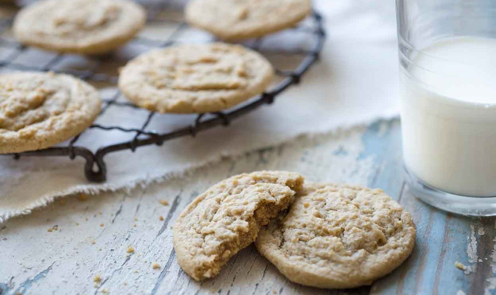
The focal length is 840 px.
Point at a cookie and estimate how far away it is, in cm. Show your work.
Pixel: (338, 236)
Edges: (257, 245), (414, 229)
Size in the image = sqrt((414 - 257)**2 + (245 - 229)**2) = 158 px
Real size ~ 7.2 cm
Distance = focal length * real size / size in the image = 840 * 7.2 / 158 = 38.3 cm
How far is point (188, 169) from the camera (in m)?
0.460
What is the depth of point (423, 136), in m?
0.408
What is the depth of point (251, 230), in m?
0.390
